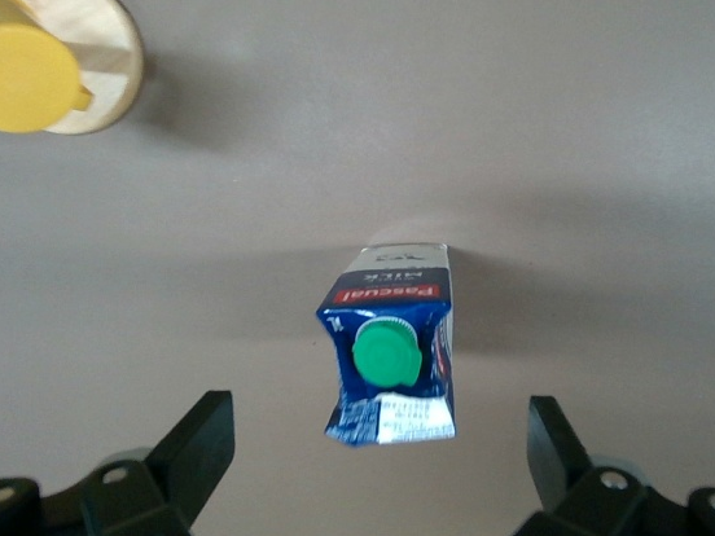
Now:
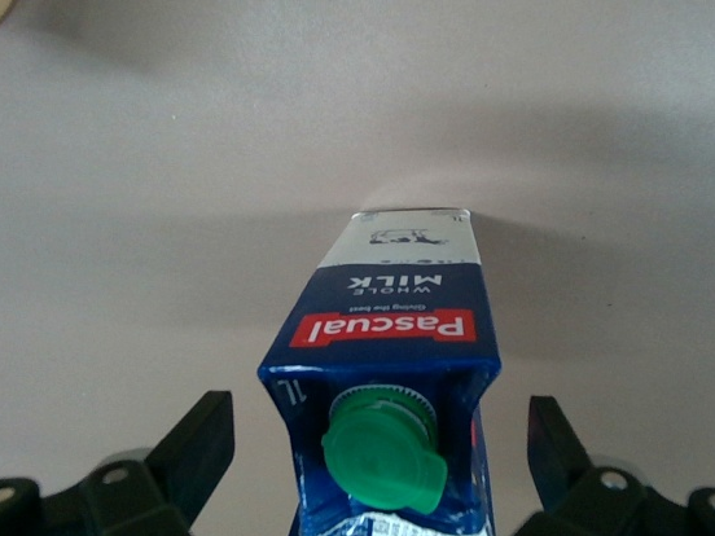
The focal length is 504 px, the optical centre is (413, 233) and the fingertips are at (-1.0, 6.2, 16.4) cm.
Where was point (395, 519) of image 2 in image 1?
[394, 397]
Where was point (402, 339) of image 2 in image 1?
[396, 297]
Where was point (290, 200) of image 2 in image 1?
[316, 239]
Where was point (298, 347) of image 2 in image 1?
[337, 303]
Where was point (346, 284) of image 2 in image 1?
[362, 278]
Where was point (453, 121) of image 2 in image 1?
[435, 182]
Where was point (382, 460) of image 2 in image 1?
[386, 357]
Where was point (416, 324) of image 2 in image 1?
[405, 291]
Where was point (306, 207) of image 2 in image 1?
[327, 244]
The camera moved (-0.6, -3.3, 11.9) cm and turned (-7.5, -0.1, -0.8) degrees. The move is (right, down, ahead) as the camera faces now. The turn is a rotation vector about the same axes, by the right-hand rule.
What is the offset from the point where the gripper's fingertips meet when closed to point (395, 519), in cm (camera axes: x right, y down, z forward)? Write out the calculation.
In image 1: (394, 397)
Lens distortion: small
Corrected for the turn = (394, 397) rotated by (7.5, 0.1, 0.8) degrees = (394, 326)
Shift in y = 326 - 519 = -193 px
Pixels from centre = 326 - 233 = 93 px
Depth = (focal length * move down - pixels from centre * move ahead) / shift = (504 * (-3.3) - 93 * 11.9) / (-193) = (-1663.2 - 1106.7) / (-193) = -2769.9 / (-193) = 14.4 cm
Right of the camera = (x - centre x) * depth / focal length = (395 - 413) * 14.4 / 504 = -0.5 cm
Down from the camera = (y - centre y) * depth / focal length = (519 - 233) * 14.4 / 504 = 8.2 cm
Offset = (right, down, depth) - fingertips = (-0.5, 8.2, 14.4) - (-1.0, 6.2, 16.4) = (0.5, 2.0, -2.0) cm
Between the fingers? no
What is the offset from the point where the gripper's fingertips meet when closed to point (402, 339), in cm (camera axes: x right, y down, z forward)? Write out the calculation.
In image 1: (396, 297)
Lens distortion: small
Corrected for the turn = (396, 297) rotated by (7.5, 0.1, 0.8) degrees = (397, 230)
Shift in y = 230 - 339 = -109 px
Pixels from centre = 230 - 233 = -3 px
Depth = (focal length * move down - pixels from centre * move ahead) / shift = (504 * (-3.3) - (-3) * 11.9) / (-109) = (-1663.2 - (-35.7)) / (-109) = -1627.5 / (-109) = 14.9 cm
Right of the camera = (x - centre x) * depth / focal length = (402 - 413) * 14.9 / 504 = -0.3 cm
Down from the camera = (y - centre y) * depth / focal length = (339 - 233) * 14.9 / 504 = 3.1 cm
Offset = (right, down, depth) - fingertips = (-0.3, 3.1, 14.9) - (-1.0, 6.2, 16.4) = (0.7, -3.1, -1.5) cm
Between the fingers? no
